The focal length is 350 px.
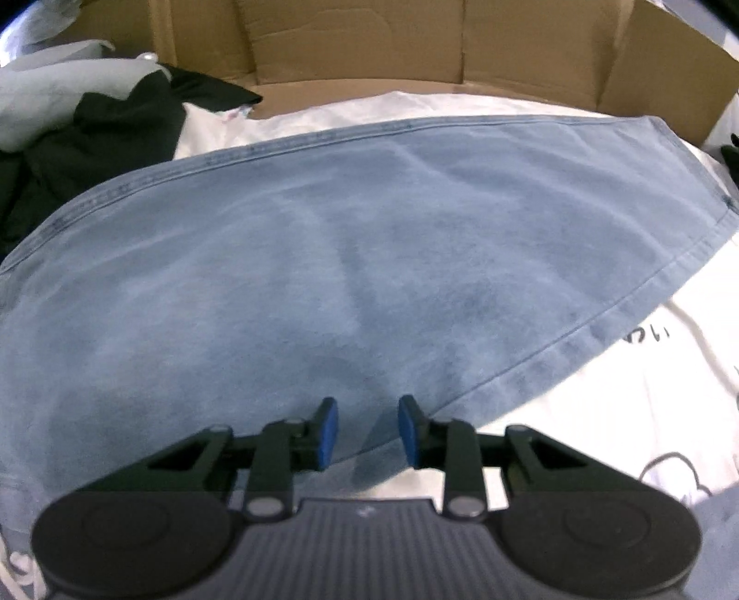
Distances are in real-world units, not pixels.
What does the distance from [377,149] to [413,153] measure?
25 millimetres

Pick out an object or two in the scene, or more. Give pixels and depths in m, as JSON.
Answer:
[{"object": "white sheet", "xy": [647, 379], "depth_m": 0.139}]

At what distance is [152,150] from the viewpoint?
220mm

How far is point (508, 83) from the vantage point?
1.307 ft

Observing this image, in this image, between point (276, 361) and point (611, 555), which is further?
point (276, 361)

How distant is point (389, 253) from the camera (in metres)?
0.180

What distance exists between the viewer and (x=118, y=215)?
0.183 m

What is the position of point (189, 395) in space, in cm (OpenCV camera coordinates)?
(-8.2, 4.3, 13.9)

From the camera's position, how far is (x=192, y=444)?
78 mm

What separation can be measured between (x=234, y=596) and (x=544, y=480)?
65 mm

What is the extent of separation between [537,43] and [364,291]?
467 millimetres

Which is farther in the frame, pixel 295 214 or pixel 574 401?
pixel 295 214

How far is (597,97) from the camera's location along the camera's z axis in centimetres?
35.9

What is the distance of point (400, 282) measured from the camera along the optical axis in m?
0.171

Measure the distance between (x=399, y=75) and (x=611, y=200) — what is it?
1.169 ft

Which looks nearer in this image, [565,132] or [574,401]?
[574,401]

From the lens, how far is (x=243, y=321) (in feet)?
0.518

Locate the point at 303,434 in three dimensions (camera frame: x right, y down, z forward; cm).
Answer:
(-1.9, 3.9, 9.4)
